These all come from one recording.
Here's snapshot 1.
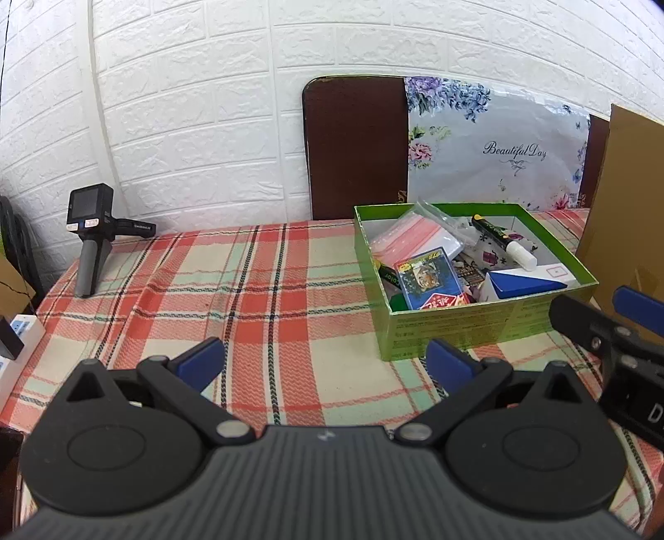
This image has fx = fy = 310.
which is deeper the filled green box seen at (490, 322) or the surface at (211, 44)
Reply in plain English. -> Between the filled green box seen at (490, 322) and the surface at (211, 44), the greater distance from the camera belongs to the surface at (211, 44).
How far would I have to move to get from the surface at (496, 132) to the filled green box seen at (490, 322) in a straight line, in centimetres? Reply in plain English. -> distance from the surface at (496, 132) to the filled green box seen at (490, 322) is roughly 39.6 centimetres
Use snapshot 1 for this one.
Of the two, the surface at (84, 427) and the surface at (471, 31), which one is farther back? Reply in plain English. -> Of the surface at (84, 427) and the surface at (471, 31), the camera is farther from the surface at (471, 31).
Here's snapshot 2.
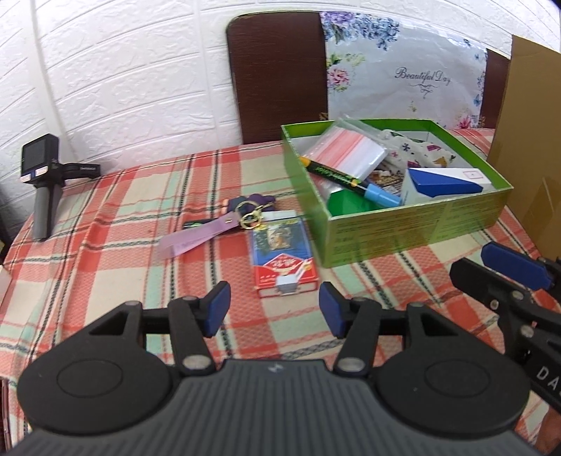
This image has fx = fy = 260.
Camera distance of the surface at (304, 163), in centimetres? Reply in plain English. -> The surface at (304, 163) has a depth from the camera of 31.2 centimetres.
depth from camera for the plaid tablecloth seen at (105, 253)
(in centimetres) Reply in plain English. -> The camera's distance to the plaid tablecloth seen at (105, 253) comes out to 29.0 centimetres.
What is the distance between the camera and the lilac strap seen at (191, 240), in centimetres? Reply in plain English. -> Measured from the camera, the lilac strap seen at (191, 240) is 28.2 centimetres away.
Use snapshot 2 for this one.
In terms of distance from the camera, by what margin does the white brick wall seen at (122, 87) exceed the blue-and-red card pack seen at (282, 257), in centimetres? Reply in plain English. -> The difference in camera distance, the white brick wall seen at (122, 87) minus the blue-and-red card pack seen at (282, 257), is 12.1 centimetres.
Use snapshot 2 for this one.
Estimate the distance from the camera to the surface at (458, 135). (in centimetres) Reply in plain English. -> Looking through the camera, the surface at (458, 135) is about 47.4 centimetres away.
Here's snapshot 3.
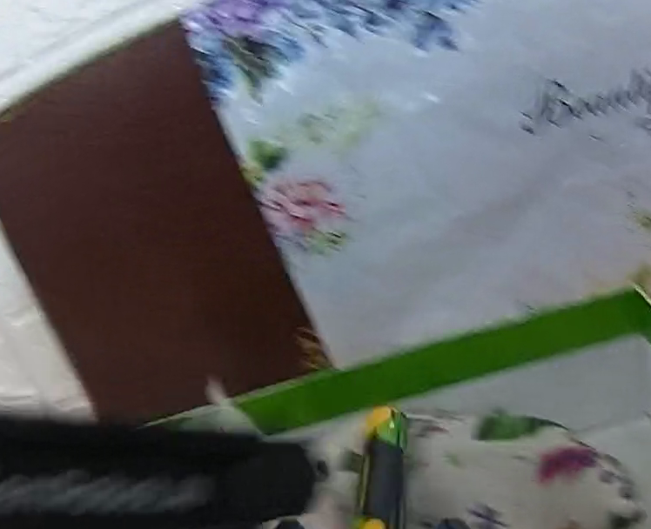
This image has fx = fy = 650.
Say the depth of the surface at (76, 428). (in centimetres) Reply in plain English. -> The surface at (76, 428) appears at a camera distance of 6.3 centimetres.
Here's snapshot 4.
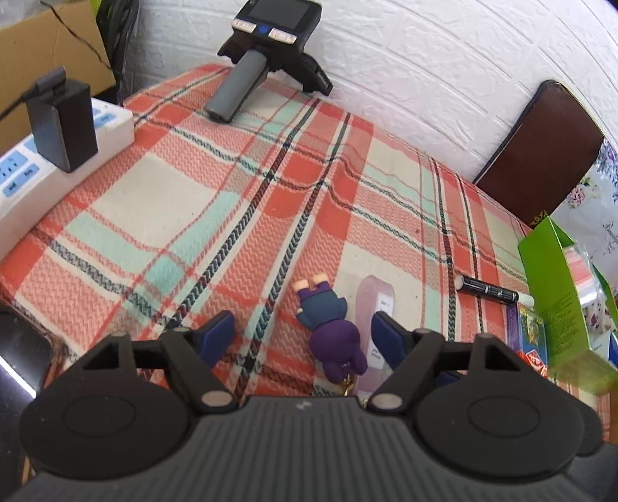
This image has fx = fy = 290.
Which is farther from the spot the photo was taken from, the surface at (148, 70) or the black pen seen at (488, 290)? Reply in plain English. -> Between the surface at (148, 70) and the black pen seen at (488, 290), the one lying at greater depth is the surface at (148, 70).
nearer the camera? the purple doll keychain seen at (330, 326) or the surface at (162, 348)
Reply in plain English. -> In the comparison between the purple doll keychain seen at (330, 326) and the surface at (162, 348), the closer to the camera is the surface at (162, 348).
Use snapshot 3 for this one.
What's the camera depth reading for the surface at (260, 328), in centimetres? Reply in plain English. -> The camera is separated from the surface at (260, 328) by 39.5 centimetres.
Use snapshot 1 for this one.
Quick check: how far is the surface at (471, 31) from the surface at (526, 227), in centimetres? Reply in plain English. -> The distance separating the surface at (471, 31) and the surface at (526, 227) is roughly 35.9 centimetres.
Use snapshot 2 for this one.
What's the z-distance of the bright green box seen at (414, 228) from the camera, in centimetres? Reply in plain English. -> Seen from the camera, the bright green box seen at (414, 228) lies at a depth of 23.9 centimetres.
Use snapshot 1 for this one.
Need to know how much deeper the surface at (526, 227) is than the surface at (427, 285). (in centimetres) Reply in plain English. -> The offset in depth of the surface at (526, 227) relative to the surface at (427, 285) is 10.6 centimetres.
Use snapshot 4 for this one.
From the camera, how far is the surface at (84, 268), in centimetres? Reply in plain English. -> Measured from the camera, the surface at (84, 268) is 14.0 centimetres away.
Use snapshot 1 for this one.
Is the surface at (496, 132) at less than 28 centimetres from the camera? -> nope
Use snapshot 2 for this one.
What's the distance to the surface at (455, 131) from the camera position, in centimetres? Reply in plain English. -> Relative to the camera, the surface at (455, 131) sits at a depth of 49.8 centimetres.
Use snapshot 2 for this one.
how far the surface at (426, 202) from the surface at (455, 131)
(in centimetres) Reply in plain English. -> Between the surface at (426, 202) and the surface at (455, 131), the distance is 44.3 centimetres.
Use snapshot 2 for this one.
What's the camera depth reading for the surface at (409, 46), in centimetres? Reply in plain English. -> The surface at (409, 46) sits 38.5 centimetres from the camera.
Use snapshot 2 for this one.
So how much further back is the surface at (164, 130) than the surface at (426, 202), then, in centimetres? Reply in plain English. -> The extra depth of the surface at (164, 130) over the surface at (426, 202) is 21.5 centimetres.
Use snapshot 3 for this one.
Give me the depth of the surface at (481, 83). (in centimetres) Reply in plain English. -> The z-distance from the camera to the surface at (481, 83) is 34.1 centimetres.
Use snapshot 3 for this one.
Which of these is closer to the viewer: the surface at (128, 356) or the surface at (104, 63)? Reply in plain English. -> Weighing the surface at (128, 356) against the surface at (104, 63) for camera distance, the nearer is the surface at (104, 63).
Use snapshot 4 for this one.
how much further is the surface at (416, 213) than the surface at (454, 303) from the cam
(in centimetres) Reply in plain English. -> Depth-wise, the surface at (416, 213) exceeds the surface at (454, 303) by 5.8 centimetres.
